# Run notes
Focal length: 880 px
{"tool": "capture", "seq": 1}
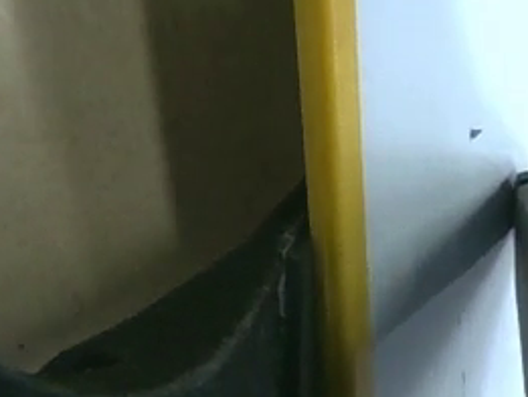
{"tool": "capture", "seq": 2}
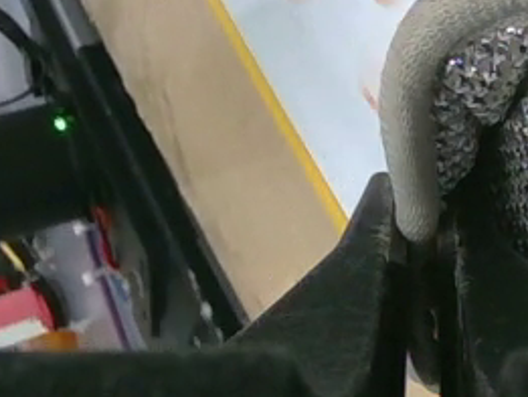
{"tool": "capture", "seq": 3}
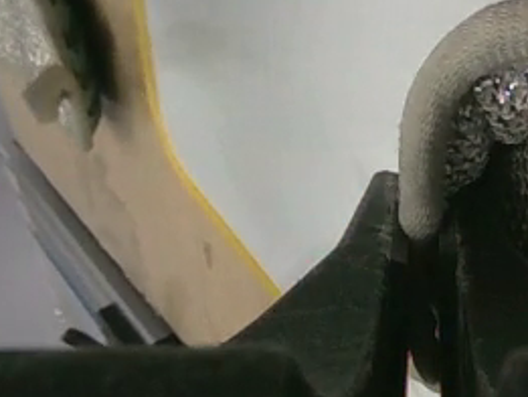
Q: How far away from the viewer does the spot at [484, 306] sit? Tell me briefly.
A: That's 8.7 cm.
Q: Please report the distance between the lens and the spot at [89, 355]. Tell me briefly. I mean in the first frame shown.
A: Its depth is about 8.2 cm.
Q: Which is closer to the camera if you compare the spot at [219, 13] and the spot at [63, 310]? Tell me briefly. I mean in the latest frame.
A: It looks like the spot at [219, 13] is nearer.
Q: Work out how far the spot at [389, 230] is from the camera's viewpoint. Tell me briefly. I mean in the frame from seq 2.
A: Roughly 11.3 cm.
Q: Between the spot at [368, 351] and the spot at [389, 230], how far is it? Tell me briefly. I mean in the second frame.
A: About 3.7 cm apart.
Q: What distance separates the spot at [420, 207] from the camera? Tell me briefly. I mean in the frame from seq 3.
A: About 11.5 cm.
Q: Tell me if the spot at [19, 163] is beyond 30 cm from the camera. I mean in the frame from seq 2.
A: yes
